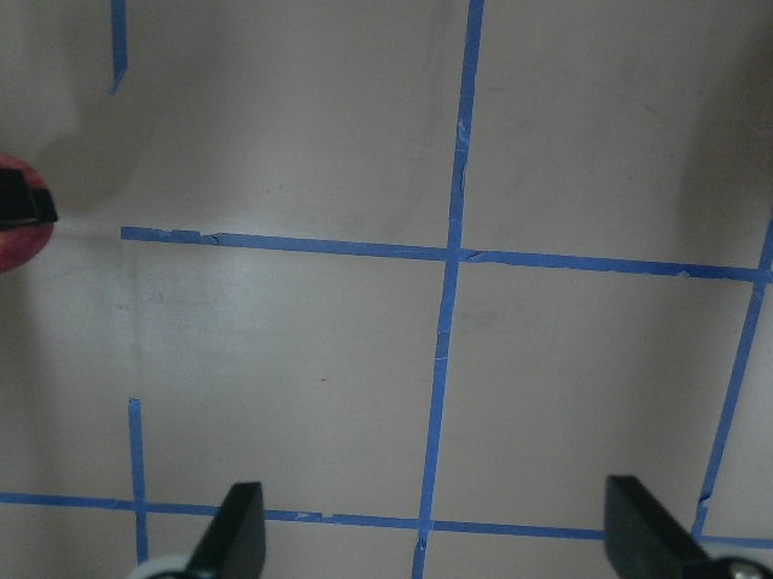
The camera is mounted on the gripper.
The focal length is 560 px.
(1) How far vertically does the red apple at (22,244) sit from the gripper's forward line, in the gripper's own frame in mm? Use signs: + is up.
Solution: +65
(2) Can you see if the red apple at (22,244) is left of the fingertips?
Solution: yes
(3) depth from camera for the red apple at (22,244)
I need it in mm.
Solution: 331
